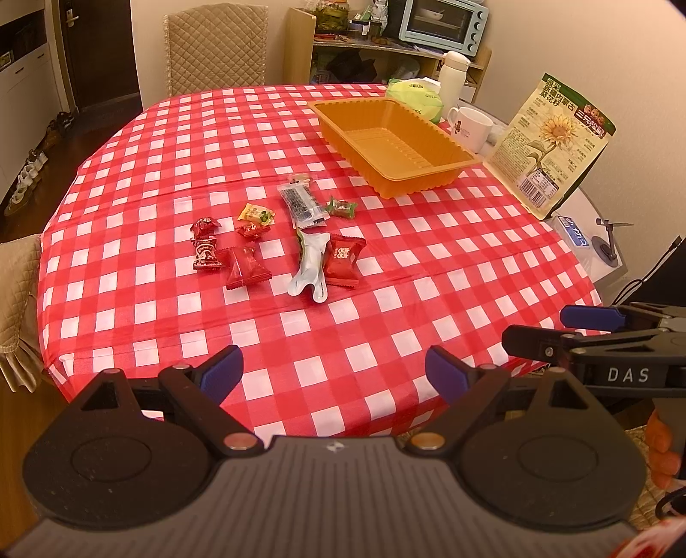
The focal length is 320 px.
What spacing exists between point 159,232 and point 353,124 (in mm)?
435

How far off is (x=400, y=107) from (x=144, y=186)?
1.719 feet

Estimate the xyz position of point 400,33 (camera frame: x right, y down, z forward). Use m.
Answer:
(0.291, -1.052, 1.106)

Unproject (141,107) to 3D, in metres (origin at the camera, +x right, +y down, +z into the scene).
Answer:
(-1.670, -1.412, 2.128)

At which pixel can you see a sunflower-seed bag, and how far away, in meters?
(553, 146), 0.478 meters

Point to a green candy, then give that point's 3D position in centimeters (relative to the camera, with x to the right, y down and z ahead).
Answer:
[343,207], at (1.2, -9.0, 44.7)

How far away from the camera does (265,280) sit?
1.157 ft

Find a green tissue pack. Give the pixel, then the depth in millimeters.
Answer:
[415,96], 625 millimeters

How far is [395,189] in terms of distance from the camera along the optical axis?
47.1 cm

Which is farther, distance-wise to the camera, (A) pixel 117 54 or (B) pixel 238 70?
(A) pixel 117 54

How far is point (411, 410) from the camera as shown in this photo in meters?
0.305

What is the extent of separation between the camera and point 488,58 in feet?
3.894

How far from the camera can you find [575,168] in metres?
0.446

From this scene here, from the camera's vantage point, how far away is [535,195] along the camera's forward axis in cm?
52.8

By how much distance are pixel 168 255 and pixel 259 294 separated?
137 mm

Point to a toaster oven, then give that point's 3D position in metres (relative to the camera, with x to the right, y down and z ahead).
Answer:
[446, 21], at (0.533, -1.181, 1.100)

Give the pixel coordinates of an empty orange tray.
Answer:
(428, 171)

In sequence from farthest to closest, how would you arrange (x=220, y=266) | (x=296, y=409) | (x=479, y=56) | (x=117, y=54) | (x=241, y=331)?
(x=117, y=54) > (x=479, y=56) > (x=220, y=266) > (x=241, y=331) > (x=296, y=409)

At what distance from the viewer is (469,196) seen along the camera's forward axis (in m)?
0.535

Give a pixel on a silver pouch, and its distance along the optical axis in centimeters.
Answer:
(308, 268), 35.6 centimeters

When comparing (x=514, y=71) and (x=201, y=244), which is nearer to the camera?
(x=201, y=244)

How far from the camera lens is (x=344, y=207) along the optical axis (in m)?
0.447

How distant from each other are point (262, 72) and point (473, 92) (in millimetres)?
1050
